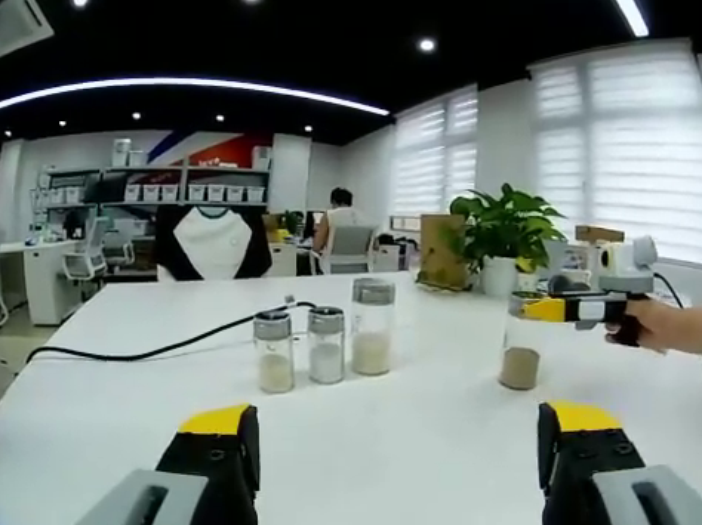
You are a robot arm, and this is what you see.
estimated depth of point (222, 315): 61.6 cm
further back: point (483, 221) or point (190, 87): point (190, 87)
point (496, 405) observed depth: 30.0 cm
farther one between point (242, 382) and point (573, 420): point (242, 382)
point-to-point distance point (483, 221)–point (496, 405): 68.5 cm
